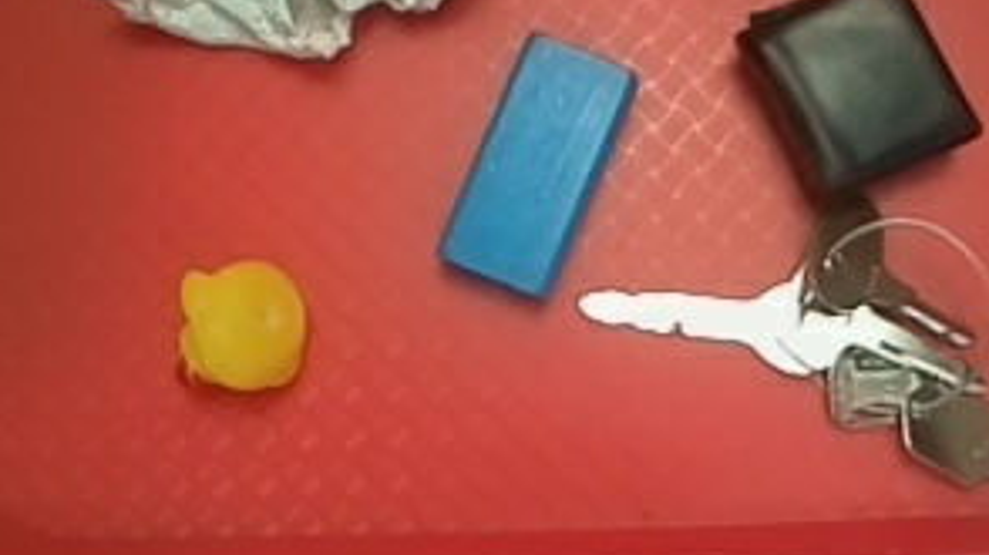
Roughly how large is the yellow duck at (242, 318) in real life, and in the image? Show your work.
Physical size ≈ 3.3 cm
Edges: (242, 264), (242, 388)
Size in pixels = 388 - 264 = 124 px
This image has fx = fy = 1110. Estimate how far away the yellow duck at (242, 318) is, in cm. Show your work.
Distance = focal length × physical size / size in pixels = 1110 × 3.3 / 124 = 29.5 cm
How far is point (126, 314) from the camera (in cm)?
30.3
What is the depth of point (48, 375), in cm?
30.2
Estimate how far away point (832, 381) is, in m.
0.30
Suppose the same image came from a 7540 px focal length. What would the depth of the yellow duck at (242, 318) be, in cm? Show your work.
Distance = focal length × physical size / size in pixels = 7540 × 3.3 / 124 = 200.7 cm
